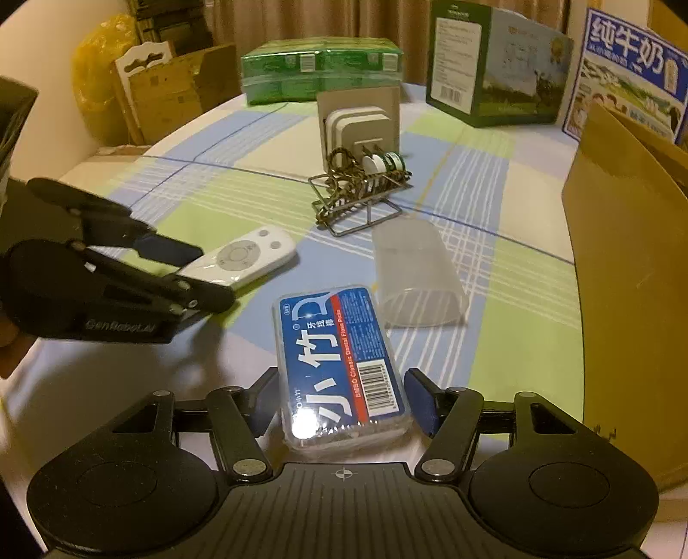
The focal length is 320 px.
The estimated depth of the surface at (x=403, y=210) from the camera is 271 mm.
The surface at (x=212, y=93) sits 936 mm from the camera.
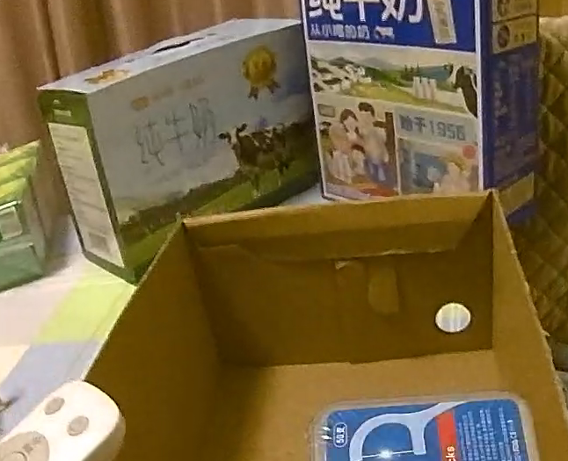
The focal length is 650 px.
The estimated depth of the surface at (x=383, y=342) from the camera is 463 mm.
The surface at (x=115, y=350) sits 334 mm from the camera.
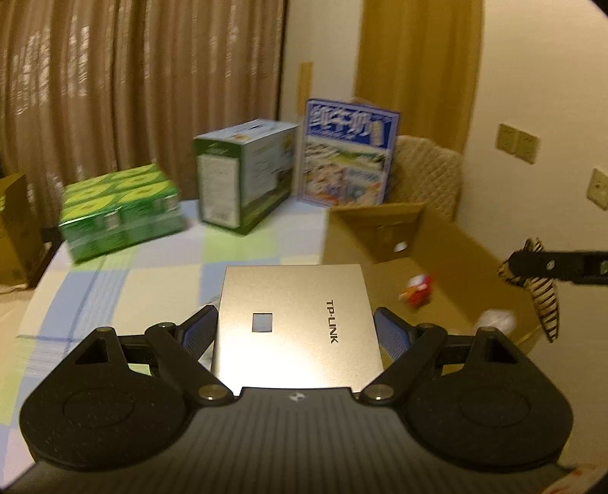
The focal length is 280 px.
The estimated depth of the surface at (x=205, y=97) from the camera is 1271 mm.
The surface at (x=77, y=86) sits 974 mm from the camera.
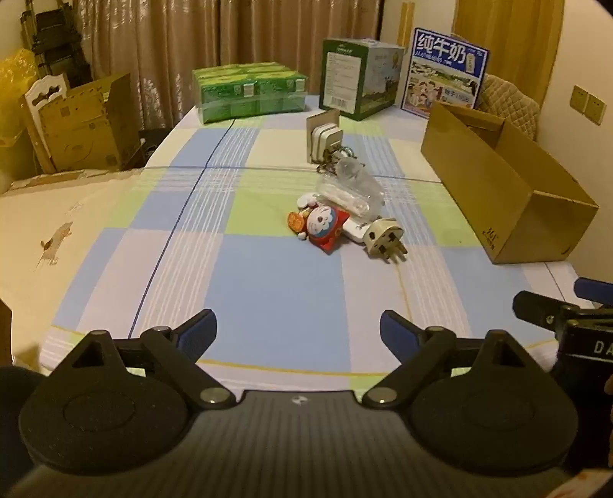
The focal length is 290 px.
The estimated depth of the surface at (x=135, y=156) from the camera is 1185 mm.
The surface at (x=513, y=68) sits 646 mm from the camera.
